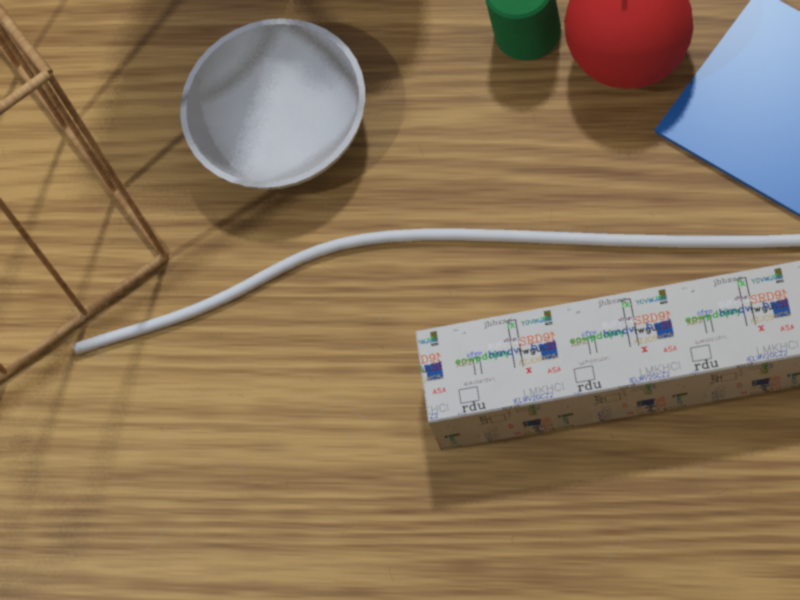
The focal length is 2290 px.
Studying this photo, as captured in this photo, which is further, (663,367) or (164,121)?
(164,121)

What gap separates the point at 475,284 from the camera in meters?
1.09

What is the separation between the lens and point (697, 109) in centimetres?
110.7

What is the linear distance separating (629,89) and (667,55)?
1.69 inches

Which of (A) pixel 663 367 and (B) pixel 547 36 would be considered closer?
(A) pixel 663 367

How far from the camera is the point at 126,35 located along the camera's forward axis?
1.18 metres

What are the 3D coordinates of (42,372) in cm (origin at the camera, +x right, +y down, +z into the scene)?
(-17.3, 3.5, 111.3)

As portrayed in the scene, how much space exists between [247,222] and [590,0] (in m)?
0.20

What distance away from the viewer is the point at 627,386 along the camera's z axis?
102.2cm

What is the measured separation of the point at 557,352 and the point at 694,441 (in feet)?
0.25

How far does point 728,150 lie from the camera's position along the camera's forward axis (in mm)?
1096

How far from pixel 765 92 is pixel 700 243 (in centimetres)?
8.5

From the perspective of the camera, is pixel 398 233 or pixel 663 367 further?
pixel 398 233

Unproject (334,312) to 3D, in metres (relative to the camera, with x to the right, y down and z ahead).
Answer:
(-0.031, 0.006, 1.101)

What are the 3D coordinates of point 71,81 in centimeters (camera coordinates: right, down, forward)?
(-16.8, -11.2, 117.3)

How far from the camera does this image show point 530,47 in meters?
1.12

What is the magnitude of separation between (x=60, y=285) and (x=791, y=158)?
35.1 centimetres

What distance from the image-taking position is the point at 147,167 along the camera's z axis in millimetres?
1147

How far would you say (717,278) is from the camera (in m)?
1.03

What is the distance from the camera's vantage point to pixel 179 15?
1177mm

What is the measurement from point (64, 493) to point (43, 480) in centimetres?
1.3
